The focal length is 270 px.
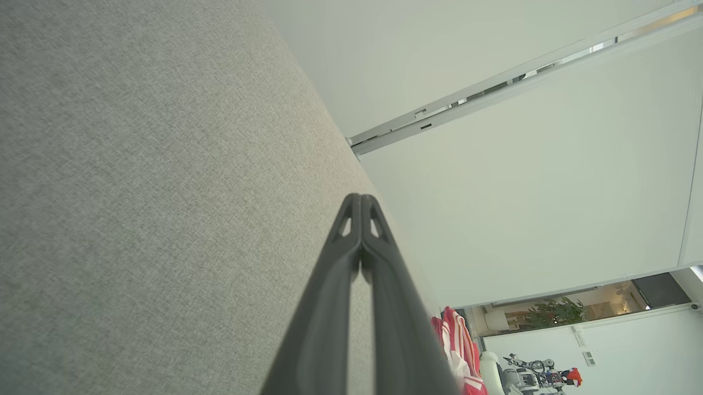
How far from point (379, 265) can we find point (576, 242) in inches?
51.05

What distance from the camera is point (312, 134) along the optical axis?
36.5cm

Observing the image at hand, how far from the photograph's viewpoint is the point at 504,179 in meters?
0.909

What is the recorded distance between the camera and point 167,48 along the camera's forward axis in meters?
0.203

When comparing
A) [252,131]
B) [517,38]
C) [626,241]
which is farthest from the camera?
[626,241]

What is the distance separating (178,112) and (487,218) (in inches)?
41.76

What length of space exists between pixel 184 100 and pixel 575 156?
1036mm

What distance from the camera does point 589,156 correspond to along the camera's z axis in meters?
0.809

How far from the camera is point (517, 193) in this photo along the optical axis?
0.933 metres

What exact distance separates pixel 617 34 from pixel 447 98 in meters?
0.421

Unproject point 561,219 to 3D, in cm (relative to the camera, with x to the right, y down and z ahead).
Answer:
(77.4, 11.6, 96.4)

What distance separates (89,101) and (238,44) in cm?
17.5

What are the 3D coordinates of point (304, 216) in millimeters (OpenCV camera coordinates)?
(-51, 31, 291)

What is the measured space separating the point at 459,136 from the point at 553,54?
31.2 centimetres

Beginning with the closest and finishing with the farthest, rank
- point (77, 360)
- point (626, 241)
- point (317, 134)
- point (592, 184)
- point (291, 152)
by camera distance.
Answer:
point (77, 360) → point (291, 152) → point (317, 134) → point (592, 184) → point (626, 241)

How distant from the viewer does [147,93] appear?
179mm

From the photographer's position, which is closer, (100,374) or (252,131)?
(100,374)

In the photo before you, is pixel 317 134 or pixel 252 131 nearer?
pixel 252 131

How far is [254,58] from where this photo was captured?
0.301 m

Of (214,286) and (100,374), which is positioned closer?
(100,374)

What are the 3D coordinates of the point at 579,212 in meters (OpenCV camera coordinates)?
(0.820, 0.087, 0.932)

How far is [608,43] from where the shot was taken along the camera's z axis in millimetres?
635

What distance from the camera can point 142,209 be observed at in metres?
0.158
